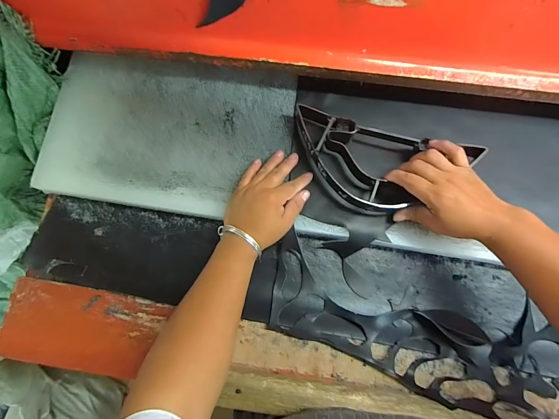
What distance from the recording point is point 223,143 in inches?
19.06

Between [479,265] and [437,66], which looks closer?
[437,66]

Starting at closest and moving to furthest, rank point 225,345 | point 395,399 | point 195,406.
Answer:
point 195,406 < point 225,345 < point 395,399

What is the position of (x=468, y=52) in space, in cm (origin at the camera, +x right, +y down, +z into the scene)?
(24.1, -20.0, 40.4)

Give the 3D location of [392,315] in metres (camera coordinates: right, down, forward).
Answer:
(0.163, 0.154, 0.458)

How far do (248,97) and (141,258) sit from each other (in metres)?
0.304

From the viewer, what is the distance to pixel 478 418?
395 millimetres

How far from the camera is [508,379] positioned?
429 mm

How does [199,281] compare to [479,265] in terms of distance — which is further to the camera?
[479,265]

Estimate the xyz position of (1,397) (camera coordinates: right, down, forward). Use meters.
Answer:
(-0.870, 0.587, 0.963)

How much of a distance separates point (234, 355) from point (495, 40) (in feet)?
1.704

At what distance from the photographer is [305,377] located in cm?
41.7

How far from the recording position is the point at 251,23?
0.418 metres

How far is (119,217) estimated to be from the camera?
1.615 ft

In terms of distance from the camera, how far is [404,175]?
40.5 cm

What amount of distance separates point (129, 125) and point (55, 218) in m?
0.183

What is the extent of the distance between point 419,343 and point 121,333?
420 millimetres

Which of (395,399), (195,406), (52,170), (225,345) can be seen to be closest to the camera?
(195,406)

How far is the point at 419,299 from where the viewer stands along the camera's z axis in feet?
1.529

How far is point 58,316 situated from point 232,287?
0.264 m

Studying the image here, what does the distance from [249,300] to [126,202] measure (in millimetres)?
233

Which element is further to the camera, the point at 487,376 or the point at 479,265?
the point at 479,265

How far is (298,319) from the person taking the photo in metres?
0.447
